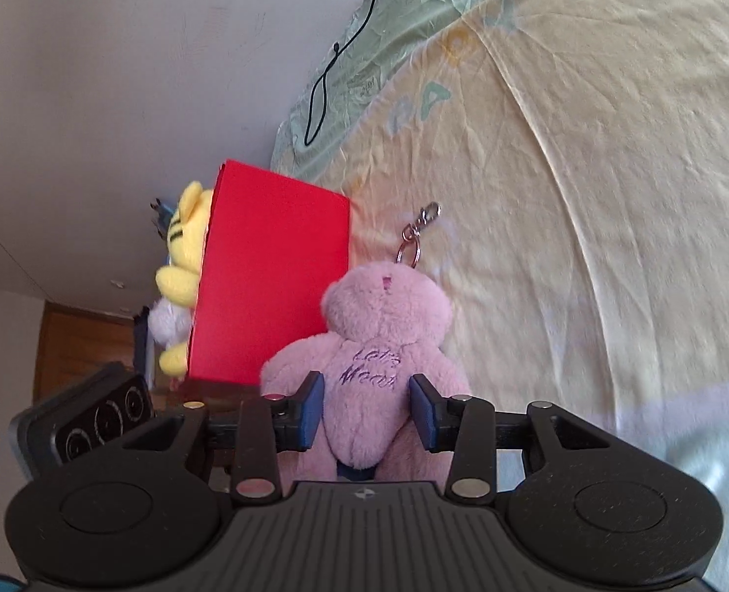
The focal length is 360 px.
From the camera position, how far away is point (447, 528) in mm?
48

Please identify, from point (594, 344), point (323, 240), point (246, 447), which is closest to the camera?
point (246, 447)

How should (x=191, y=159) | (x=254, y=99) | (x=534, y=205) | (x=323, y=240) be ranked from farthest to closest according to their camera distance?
1. (x=191, y=159)
2. (x=254, y=99)
3. (x=323, y=240)
4. (x=534, y=205)

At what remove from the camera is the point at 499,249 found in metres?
0.184

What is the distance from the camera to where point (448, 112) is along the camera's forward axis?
0.239m

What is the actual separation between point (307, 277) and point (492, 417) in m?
0.244

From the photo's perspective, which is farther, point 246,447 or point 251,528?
point 246,447

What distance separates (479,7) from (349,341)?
266 mm

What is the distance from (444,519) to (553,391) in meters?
0.114

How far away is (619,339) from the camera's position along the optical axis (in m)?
0.117

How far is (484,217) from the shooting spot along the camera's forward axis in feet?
0.646

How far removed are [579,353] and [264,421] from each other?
0.125 meters

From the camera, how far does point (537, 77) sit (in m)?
0.168

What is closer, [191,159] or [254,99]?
[254,99]

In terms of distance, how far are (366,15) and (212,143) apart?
53.1 centimetres

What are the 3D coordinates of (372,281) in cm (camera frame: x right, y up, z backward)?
(0.3, 0.6, -15.6)

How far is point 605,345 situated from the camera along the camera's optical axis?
0.402ft

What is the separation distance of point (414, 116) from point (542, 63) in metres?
0.130

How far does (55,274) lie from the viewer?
1.558 metres

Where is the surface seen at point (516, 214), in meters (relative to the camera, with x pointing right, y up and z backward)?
(0.079, 0.042, -0.177)

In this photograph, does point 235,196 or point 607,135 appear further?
point 235,196

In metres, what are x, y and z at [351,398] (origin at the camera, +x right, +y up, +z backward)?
(-0.005, -0.037, -0.128)

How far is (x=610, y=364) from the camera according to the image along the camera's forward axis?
11.9 centimetres
